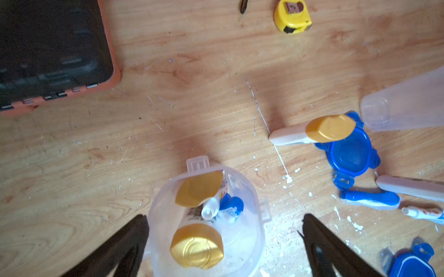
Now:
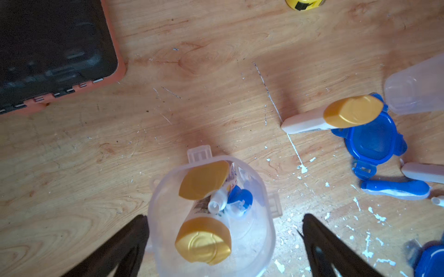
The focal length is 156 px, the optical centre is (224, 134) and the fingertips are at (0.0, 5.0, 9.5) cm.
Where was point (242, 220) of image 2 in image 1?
[233, 227]
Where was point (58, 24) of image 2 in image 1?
[56, 30]
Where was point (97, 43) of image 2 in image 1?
[94, 51]
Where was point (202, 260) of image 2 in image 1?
[196, 266]
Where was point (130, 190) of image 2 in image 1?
[118, 196]
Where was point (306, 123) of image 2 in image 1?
[291, 136]
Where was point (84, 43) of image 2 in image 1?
[81, 50]
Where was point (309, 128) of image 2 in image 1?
[294, 141]
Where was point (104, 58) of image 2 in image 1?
[101, 65]
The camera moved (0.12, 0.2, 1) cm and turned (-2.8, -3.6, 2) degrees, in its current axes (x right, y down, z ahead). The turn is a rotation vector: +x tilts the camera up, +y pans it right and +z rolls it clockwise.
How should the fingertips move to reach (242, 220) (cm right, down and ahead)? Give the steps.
In image 1: (233, 227)
Lens distortion: small
Corrected for the turn = (233, 227) rotated by (2.8, 3.6, -2) degrees = (246, 217)
Parallax in x = 246 - 242 = 4 px, too small to triangulate
Depth ~ 12.3 cm
Right of the camera ~ 1.5 cm
Down from the camera ~ 6.4 cm
Offset = (right, down, depth) - fingertips = (1.5, 6.4, 12.3) - (0.0, 5.0, 9.5) = (1.5, 1.4, 2.8) cm
Is that point where the fingertips would close? no
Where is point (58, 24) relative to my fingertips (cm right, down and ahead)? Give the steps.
In image 1: (56, 30)
Lens distortion: small
Corrected for the turn = (56, 30) rotated by (2.8, 3.6, -2) degrees = (68, 31)
Parallax in x = 68 - 58 = 10 px
Pixels from centre = 68 - 224 = -156 px
Depth = (focal length * move right - pixels from centre * move ahead) / parallax = (156 * 0.12 - (-156) * 1) / 10 = (18.72 - (-156)) / 10 = 174.72 / 10 = 17.5 cm
Right of the camera ~ -18.7 cm
Down from the camera ~ -11.6 cm
Offset = (right, down, depth) - fingertips = (-18.7, -11.6, 17.5) - (0.0, 5.0, 9.5) = (-18.7, -16.6, 8.0) cm
Is that point where the fingertips would close? no
